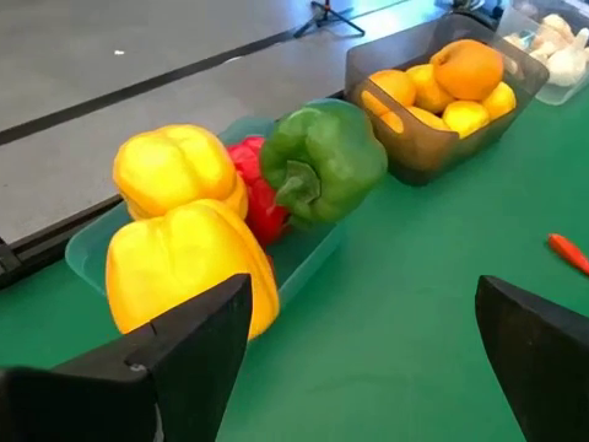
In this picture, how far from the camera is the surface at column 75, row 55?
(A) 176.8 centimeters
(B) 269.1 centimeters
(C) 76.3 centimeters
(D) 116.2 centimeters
(A)
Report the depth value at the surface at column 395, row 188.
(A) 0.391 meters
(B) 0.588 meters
(A)
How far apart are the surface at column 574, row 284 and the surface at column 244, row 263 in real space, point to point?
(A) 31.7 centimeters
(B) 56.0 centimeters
(A)
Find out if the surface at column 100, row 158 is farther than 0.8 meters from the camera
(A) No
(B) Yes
(B)
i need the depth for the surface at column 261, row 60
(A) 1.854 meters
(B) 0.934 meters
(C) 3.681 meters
(A)
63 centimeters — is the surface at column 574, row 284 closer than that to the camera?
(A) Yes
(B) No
(A)
